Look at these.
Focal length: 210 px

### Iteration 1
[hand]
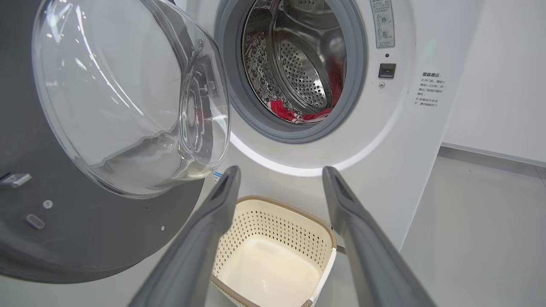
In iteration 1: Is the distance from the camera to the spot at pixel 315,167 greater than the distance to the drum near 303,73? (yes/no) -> no
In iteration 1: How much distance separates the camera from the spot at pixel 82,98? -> 17.7 cm

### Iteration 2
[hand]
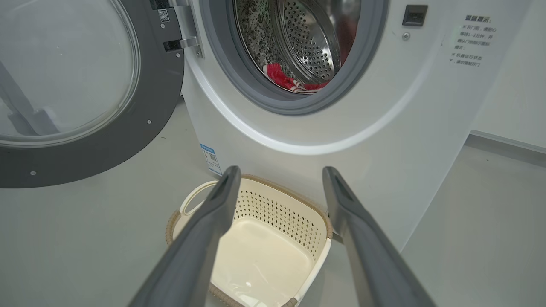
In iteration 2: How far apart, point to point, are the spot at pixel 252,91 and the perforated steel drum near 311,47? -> 36.4 cm

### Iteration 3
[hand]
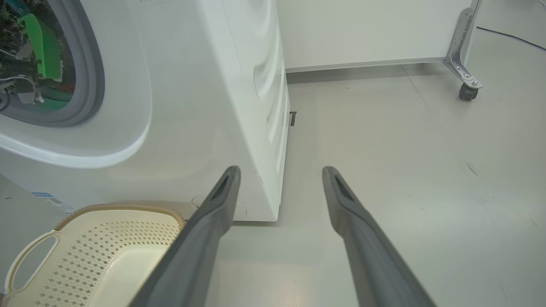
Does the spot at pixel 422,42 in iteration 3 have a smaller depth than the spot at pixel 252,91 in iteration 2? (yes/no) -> no
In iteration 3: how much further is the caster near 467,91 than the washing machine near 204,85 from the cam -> 39.4 cm
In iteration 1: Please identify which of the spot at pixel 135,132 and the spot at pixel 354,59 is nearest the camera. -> the spot at pixel 135,132
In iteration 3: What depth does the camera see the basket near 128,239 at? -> 45.4 cm
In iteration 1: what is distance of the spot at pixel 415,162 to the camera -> 33.7 cm
